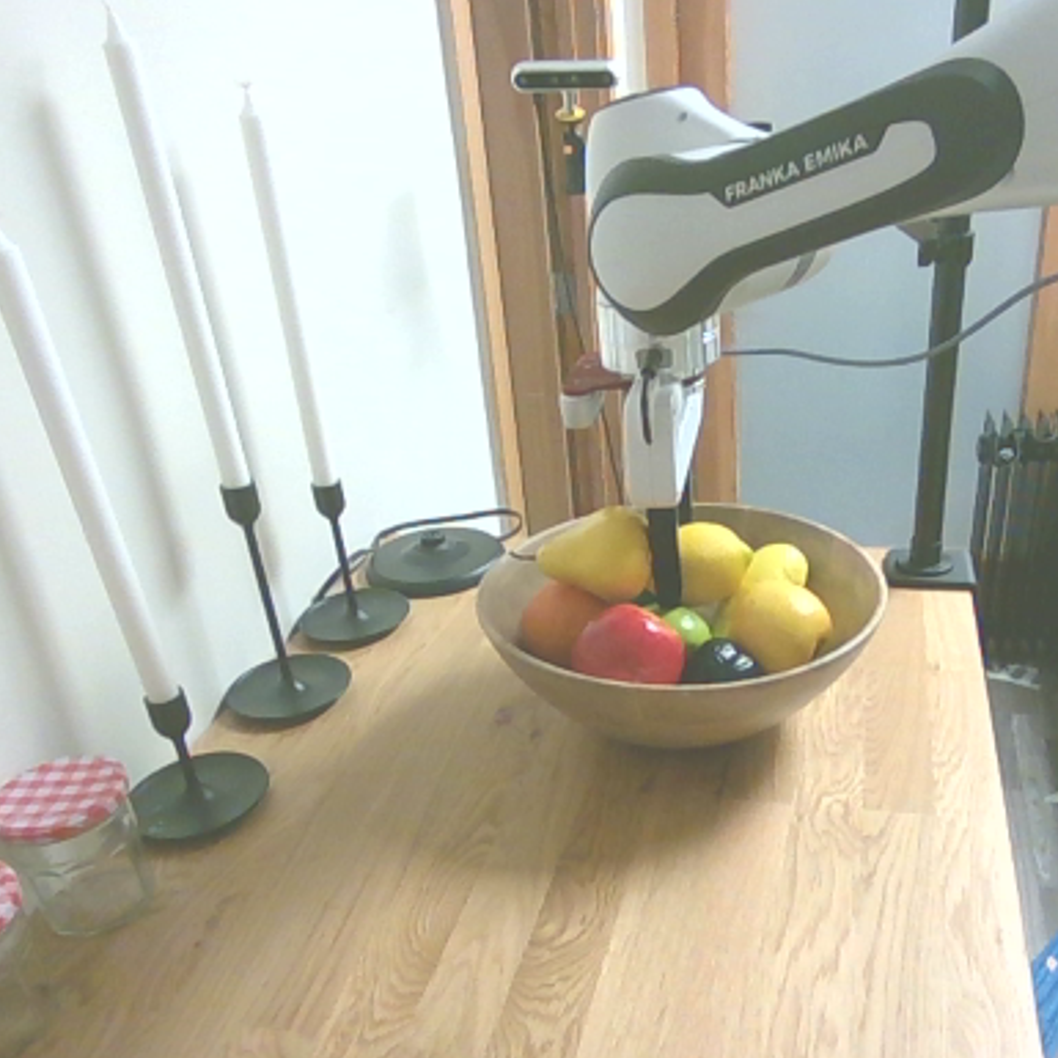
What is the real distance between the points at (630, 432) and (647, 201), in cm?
16.5
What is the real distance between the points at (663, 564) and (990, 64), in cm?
40.4
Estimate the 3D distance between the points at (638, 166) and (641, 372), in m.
0.139
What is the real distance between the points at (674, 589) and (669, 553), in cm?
3.3
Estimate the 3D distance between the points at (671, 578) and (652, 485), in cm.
10.7
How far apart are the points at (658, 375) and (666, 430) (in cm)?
5.5
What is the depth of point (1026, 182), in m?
0.512
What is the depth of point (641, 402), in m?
0.704
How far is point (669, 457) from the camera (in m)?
0.724
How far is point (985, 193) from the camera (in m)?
0.516
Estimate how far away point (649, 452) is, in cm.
72.4
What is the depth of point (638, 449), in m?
0.725
